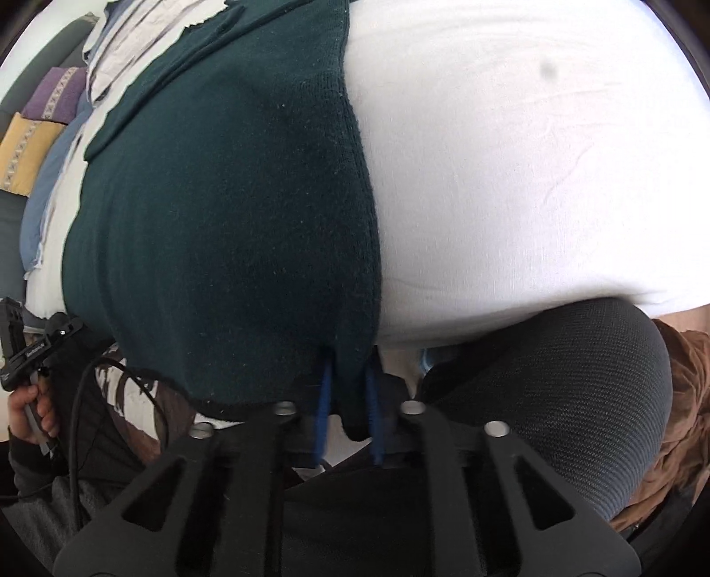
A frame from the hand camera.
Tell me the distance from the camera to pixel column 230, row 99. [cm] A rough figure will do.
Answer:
13 cm.
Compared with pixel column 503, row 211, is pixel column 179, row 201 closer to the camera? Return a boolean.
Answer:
False
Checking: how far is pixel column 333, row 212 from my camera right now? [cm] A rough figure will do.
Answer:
11 cm.
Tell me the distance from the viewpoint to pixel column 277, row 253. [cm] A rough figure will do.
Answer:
12 cm.
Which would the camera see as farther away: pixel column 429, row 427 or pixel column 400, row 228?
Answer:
Pixel column 400, row 228.
